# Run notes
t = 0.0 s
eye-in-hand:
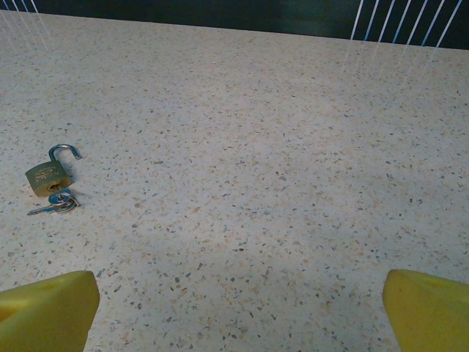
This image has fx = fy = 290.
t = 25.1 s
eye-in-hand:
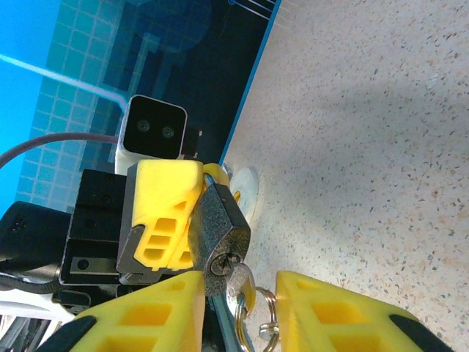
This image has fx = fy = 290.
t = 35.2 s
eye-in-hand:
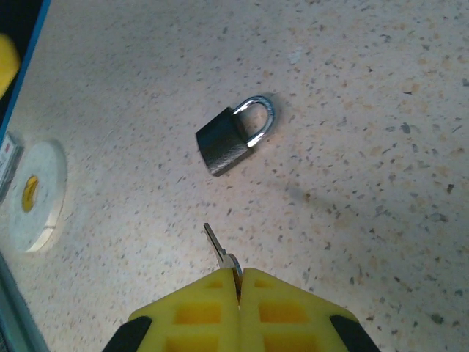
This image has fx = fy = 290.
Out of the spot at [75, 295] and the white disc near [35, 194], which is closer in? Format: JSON {"value": "spot at [75, 295]"}
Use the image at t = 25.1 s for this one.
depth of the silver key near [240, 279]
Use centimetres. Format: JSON {"value_cm": 9.5}
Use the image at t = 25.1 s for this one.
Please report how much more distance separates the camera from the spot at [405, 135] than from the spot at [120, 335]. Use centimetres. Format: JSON {"value_cm": 14.2}
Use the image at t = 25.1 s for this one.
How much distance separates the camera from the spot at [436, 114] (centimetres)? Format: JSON {"value_cm": 18.2}
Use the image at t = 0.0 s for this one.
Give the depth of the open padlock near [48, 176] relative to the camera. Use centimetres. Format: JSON {"value_cm": 21.4}
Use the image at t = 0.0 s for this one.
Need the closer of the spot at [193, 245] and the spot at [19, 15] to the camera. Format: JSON {"value": "spot at [193, 245]"}
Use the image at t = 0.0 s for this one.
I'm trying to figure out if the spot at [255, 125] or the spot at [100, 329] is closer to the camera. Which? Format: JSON {"value": "spot at [100, 329]"}
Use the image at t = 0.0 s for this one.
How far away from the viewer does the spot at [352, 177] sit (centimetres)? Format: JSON {"value_cm": 22.5}
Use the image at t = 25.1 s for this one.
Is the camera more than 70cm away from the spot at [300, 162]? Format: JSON {"value": false}
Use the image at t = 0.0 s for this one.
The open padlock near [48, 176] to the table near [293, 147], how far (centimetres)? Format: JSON {"value_cm": 19.6}
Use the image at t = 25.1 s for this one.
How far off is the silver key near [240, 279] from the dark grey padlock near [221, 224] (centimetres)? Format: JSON {"value_cm": 1.9}
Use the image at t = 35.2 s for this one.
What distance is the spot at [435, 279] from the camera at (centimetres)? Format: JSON {"value_cm": 10.6}
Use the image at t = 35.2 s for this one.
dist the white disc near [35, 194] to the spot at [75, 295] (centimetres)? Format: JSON {"value_cm": 14.3}
